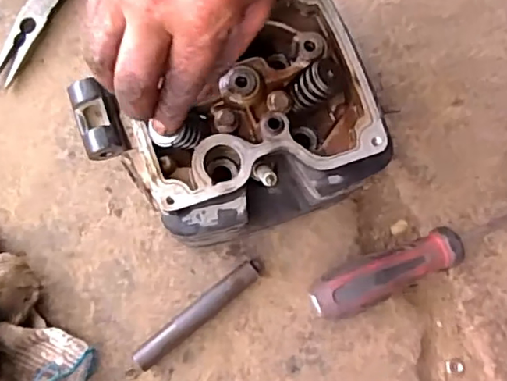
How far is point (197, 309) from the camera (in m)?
0.418
